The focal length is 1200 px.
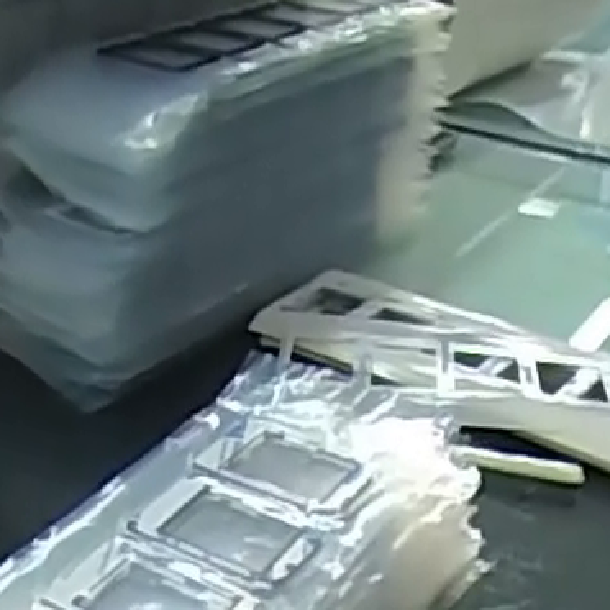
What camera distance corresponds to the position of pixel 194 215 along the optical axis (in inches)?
21.07

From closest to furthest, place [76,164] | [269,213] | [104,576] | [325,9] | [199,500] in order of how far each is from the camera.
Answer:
1. [104,576]
2. [199,500]
3. [76,164]
4. [269,213]
5. [325,9]

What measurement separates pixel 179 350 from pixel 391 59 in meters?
0.236

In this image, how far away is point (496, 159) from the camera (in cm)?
92.9

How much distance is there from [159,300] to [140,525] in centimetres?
20.0

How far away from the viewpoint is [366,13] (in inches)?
27.14

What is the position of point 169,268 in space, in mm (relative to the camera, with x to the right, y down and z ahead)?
(-60, -16, 530)

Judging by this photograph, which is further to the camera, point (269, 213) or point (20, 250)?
point (269, 213)

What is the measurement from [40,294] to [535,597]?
0.249m

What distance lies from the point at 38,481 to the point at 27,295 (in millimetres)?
84

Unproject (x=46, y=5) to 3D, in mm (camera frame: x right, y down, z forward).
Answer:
(-118, -137, 549)

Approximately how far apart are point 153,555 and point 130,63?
272 millimetres

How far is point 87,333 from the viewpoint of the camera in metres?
0.519

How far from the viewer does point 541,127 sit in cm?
96.5

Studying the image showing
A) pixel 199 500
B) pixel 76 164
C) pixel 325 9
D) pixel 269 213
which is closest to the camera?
pixel 199 500

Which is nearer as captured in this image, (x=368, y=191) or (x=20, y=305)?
(x=20, y=305)

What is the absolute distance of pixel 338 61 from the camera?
63.9 cm

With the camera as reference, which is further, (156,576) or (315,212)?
(315,212)

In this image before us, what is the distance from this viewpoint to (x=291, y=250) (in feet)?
2.043

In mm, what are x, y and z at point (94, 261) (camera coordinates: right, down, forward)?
(-93, -19, 525)

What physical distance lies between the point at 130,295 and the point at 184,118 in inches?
3.14

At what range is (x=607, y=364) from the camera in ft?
1.875

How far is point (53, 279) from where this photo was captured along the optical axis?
1.721 ft
